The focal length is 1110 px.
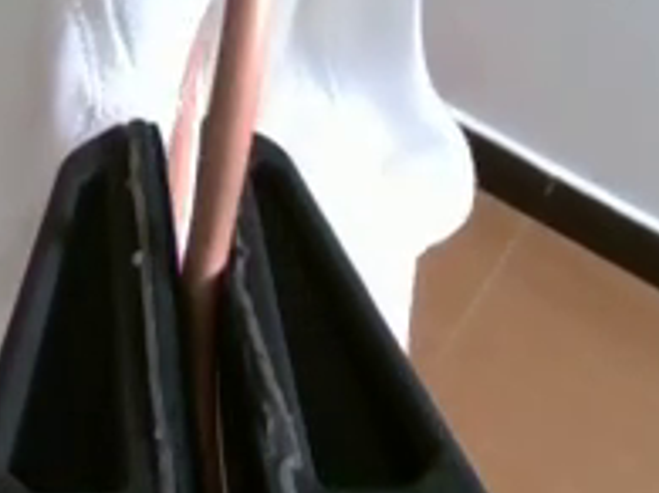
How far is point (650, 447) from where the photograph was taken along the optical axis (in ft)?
4.794

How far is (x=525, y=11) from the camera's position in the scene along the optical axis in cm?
143.2

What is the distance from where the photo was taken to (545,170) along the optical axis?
5.141 ft

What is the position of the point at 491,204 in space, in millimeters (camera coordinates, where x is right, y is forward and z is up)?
(217, 1650, 62)

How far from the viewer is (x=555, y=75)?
1468mm

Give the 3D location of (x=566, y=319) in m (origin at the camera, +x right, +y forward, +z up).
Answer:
(0.296, 1.551, -0.094)

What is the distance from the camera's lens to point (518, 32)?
1455 mm

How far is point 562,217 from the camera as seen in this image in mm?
1602

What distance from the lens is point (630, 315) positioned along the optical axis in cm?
158.0

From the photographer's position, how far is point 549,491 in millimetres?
1389

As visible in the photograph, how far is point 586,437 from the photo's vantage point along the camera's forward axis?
1449 millimetres
